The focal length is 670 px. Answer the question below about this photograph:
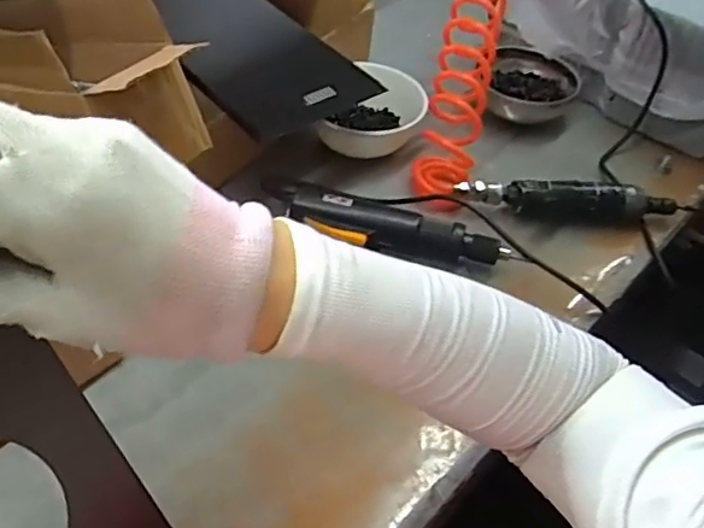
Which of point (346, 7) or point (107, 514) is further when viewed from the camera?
point (346, 7)

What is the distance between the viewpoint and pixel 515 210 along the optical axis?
0.726 m

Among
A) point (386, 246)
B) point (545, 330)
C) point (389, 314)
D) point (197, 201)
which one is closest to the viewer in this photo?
point (197, 201)

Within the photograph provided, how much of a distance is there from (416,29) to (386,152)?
36.2cm

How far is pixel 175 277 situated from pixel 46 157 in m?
0.055

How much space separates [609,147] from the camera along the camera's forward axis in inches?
32.42

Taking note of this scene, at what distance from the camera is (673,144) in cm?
86.6

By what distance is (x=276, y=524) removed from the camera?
0.485 meters

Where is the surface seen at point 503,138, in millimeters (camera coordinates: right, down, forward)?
(193, -161, 854)

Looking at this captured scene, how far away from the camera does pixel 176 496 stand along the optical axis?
1.562ft

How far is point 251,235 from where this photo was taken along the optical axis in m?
0.253

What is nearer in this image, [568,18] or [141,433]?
[141,433]

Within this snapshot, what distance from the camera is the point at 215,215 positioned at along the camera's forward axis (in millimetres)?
248

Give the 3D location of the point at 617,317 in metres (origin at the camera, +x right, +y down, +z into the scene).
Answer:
(0.471, 0.095, 1.186)

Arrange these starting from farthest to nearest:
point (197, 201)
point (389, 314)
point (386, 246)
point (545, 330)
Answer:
1. point (386, 246)
2. point (545, 330)
3. point (389, 314)
4. point (197, 201)

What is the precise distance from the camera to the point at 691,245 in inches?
41.53

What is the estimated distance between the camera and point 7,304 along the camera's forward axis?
22.7cm

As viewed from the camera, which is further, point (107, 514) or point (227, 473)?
point (227, 473)

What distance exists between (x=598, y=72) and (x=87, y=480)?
2.639 feet

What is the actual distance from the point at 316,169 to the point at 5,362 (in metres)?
0.535

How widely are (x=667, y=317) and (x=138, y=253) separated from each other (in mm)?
1074

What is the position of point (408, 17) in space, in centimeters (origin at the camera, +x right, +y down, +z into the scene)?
(8.9, -39.1, 106.4)

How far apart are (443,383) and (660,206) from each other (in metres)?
0.519
